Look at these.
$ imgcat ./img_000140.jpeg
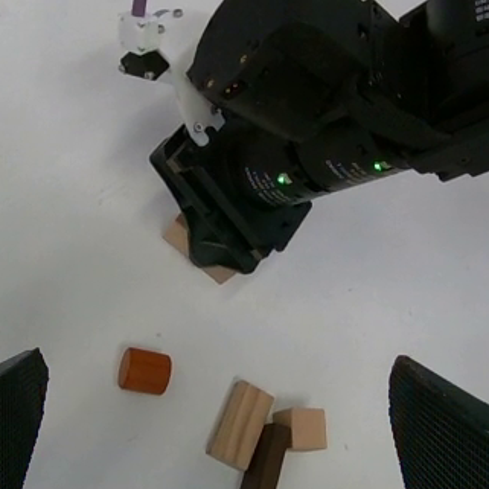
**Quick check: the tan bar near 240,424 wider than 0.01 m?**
yes

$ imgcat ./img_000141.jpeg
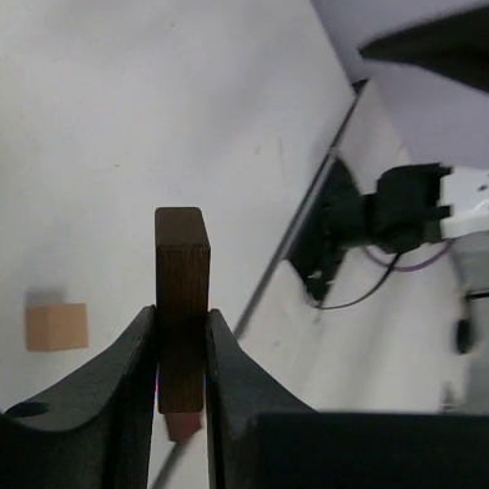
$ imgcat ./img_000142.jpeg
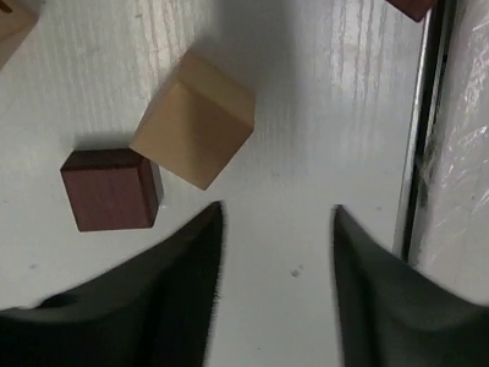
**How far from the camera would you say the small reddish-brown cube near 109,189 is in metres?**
0.181

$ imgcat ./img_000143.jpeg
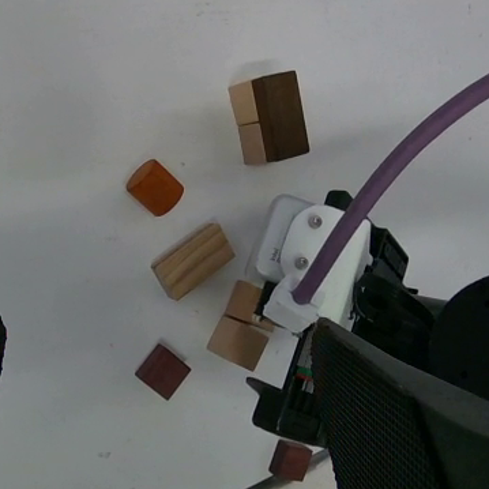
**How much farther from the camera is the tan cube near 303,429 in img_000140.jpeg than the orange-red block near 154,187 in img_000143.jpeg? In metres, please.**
0.078

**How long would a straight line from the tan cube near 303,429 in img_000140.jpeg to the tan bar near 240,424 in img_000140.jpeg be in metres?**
0.048

